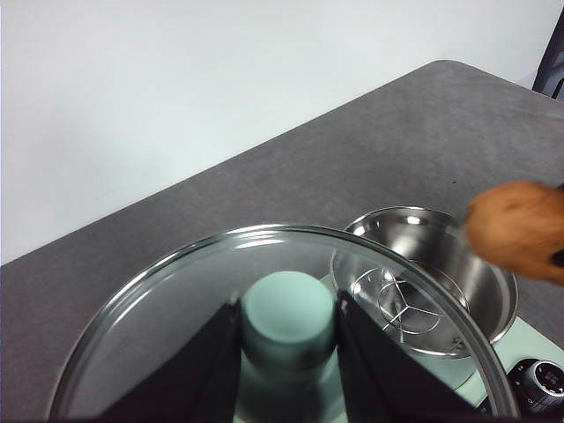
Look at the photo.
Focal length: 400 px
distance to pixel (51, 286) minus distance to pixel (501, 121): -23.2 cm
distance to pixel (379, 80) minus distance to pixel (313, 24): 19.0 cm
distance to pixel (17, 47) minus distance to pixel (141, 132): -14.3 cm
